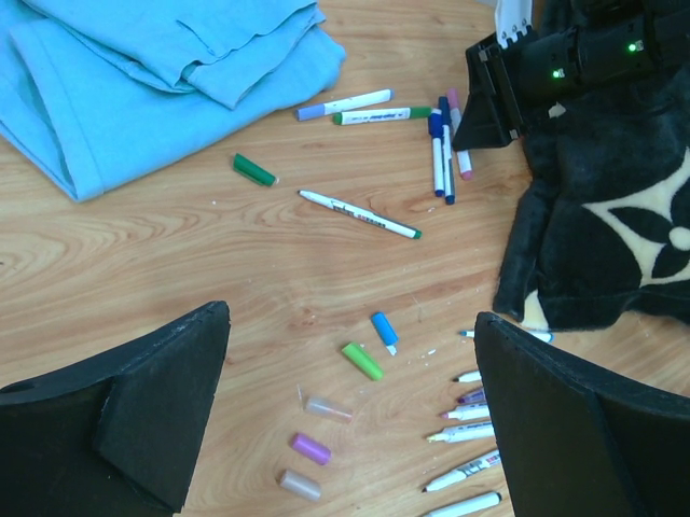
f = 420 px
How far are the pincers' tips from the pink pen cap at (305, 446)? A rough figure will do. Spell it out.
Twenty-two centimetres.
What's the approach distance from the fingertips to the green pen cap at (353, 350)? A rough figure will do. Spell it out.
Nine centimetres.
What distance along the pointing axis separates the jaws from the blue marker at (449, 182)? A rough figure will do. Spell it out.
Twenty-nine centimetres.
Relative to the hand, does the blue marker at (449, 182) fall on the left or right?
Right.
